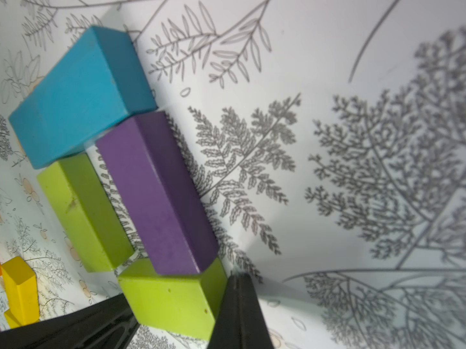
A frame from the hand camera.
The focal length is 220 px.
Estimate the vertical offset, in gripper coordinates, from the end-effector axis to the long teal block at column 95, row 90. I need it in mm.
up 75 millimetres
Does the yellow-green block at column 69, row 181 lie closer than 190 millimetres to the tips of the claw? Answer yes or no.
yes
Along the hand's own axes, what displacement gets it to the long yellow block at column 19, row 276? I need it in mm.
left 213 millimetres, down 99 millimetres and forward 79 millimetres
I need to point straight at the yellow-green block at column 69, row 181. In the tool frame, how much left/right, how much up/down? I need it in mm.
left 83 millimetres and up 33 millimetres
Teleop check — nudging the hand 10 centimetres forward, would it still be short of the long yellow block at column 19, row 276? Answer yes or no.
no
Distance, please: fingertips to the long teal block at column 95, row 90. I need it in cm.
9.3 centimetres
